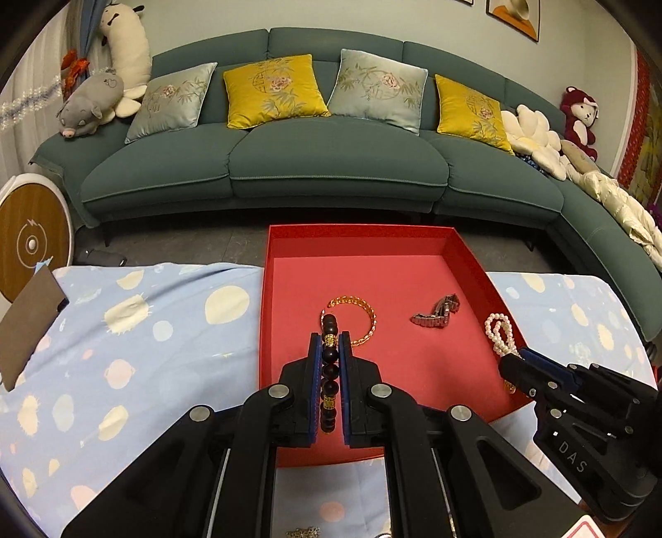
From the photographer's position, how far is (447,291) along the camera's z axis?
29.3 centimetres

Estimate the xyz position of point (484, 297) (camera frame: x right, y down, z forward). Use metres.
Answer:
(0.173, 0.022, 0.255)

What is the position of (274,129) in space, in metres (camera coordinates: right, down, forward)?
(-0.200, -0.516, 0.770)

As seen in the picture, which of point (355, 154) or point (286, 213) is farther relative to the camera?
point (286, 213)

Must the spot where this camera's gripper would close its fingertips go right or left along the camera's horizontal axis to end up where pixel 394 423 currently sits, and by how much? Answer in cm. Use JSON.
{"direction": "right", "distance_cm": 1.7}

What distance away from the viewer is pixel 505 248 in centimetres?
103.7

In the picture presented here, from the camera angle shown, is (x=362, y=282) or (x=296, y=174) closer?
(x=362, y=282)

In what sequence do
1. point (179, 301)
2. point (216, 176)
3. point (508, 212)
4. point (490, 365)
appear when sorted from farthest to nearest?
point (508, 212), point (216, 176), point (179, 301), point (490, 365)

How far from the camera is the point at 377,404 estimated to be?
7.0 centimetres

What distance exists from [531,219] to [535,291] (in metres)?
0.794

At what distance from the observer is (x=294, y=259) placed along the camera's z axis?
0.306m

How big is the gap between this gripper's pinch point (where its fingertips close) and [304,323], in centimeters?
12.1

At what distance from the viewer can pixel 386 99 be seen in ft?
2.834

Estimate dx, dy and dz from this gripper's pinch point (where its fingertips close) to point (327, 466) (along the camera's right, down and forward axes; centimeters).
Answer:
(-0.4, 10.8, 2.6)

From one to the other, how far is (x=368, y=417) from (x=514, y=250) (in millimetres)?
1331

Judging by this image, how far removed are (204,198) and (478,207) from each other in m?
0.935

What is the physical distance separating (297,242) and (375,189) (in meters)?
0.524

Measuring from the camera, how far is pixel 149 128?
768 mm

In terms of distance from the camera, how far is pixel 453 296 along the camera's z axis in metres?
0.277

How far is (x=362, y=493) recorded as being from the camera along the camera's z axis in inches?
5.57

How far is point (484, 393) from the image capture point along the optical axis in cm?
20.2

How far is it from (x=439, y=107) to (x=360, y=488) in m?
1.388

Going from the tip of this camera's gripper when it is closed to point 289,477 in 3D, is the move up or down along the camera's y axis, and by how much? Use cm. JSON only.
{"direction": "down", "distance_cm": 11.5}

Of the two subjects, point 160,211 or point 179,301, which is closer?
point 179,301

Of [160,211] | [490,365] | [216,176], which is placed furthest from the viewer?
[160,211]

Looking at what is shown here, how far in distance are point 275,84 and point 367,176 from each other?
0.602 metres

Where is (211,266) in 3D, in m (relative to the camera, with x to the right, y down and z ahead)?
(-0.147, -0.014, 0.288)
